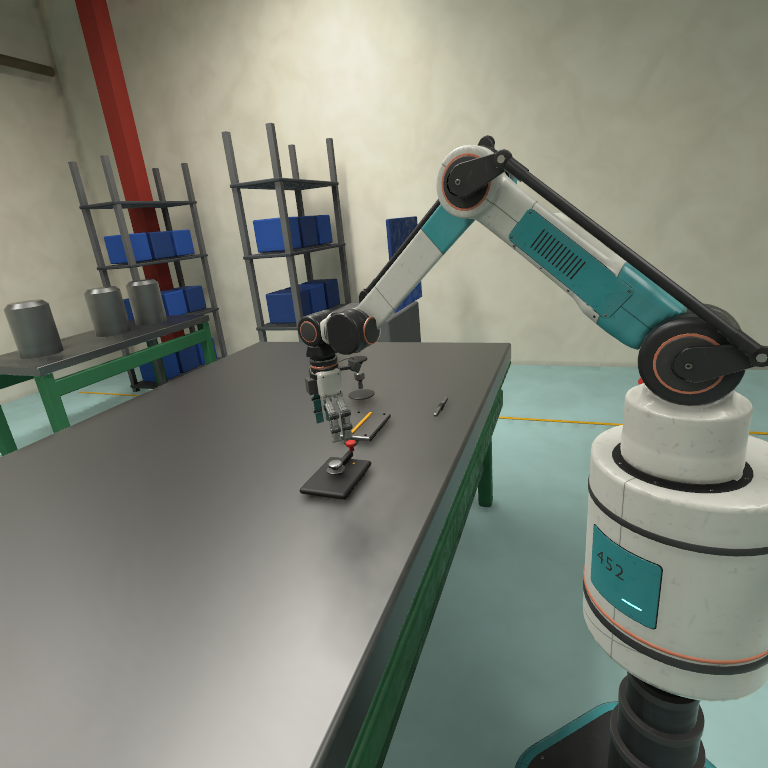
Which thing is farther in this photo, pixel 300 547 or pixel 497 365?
pixel 497 365

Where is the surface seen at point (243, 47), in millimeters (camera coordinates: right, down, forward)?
(-1345, -3221, 4527)

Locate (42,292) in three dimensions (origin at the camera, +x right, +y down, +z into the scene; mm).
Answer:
(-3819, -1023, 5288)

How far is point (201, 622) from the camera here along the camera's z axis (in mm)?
797

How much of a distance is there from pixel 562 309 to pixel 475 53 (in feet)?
7.394

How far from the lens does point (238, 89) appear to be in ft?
15.366

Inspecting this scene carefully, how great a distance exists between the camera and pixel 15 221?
500.7 cm

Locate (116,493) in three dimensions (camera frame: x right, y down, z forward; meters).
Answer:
(-0.700, 0.286, 1.237)

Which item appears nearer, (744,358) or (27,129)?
(744,358)

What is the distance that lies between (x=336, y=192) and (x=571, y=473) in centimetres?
326.2

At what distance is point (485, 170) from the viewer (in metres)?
0.692

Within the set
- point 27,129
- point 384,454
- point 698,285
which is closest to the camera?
point 384,454

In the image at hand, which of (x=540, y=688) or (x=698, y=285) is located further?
(x=698, y=285)

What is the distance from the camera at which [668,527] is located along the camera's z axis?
65.8cm

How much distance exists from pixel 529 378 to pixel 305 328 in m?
3.523

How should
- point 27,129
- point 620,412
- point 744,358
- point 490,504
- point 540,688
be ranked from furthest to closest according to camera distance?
point 27,129 → point 620,412 → point 490,504 → point 540,688 → point 744,358

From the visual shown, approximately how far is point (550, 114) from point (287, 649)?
4.318 metres

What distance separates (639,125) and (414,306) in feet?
7.245

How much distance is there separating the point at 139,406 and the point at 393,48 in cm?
385.1

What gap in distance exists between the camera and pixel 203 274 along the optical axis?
5.594 metres

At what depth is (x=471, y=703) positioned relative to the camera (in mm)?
1491

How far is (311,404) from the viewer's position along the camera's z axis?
1723 mm

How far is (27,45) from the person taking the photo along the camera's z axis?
5.054 metres
